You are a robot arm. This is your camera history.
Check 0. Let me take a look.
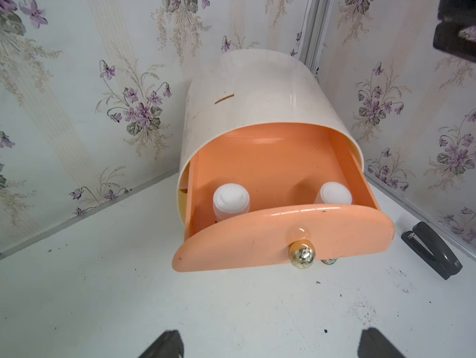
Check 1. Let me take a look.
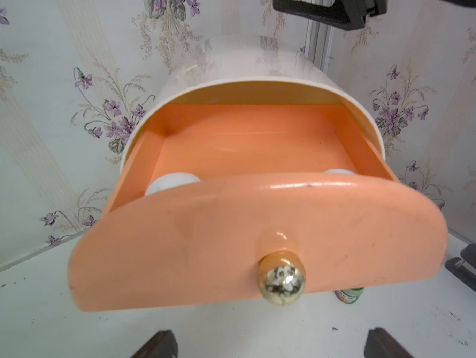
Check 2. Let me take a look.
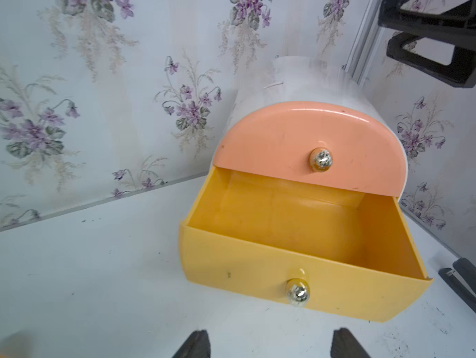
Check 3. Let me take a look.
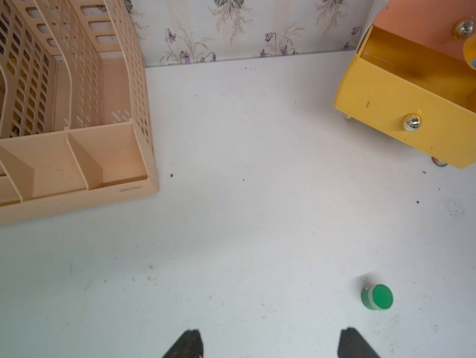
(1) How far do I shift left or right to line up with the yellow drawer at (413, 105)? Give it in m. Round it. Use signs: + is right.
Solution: 0.19
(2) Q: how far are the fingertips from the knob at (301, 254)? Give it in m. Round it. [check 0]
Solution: 0.10
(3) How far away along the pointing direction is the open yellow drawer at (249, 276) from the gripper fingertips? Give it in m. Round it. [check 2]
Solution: 0.11
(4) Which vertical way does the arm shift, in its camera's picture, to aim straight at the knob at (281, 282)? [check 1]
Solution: up
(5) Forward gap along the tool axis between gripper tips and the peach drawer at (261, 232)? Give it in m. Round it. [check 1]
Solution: 0.02
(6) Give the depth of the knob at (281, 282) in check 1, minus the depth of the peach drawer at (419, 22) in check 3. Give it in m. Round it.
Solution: -0.22
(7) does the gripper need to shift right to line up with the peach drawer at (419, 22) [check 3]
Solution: yes
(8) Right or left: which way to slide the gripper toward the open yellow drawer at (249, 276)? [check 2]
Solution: left
